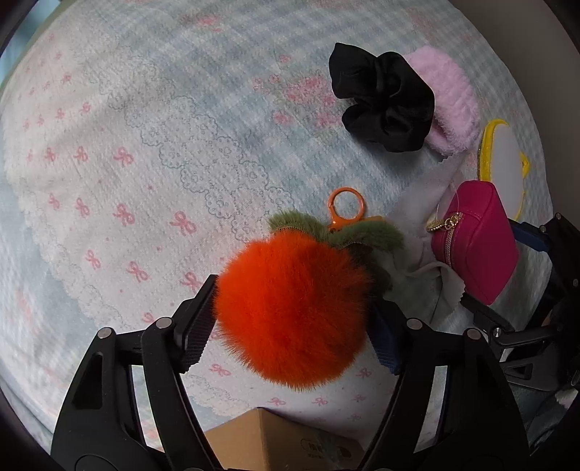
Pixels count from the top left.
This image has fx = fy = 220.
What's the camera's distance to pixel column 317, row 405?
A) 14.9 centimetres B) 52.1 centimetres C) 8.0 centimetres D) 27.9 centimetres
A
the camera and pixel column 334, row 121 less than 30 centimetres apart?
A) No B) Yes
B
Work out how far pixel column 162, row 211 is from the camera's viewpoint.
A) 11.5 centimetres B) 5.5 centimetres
A
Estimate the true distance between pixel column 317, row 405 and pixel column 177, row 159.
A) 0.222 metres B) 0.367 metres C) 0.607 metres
A
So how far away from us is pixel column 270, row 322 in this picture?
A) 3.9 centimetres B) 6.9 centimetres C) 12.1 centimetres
B
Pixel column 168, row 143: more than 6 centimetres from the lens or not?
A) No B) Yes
B
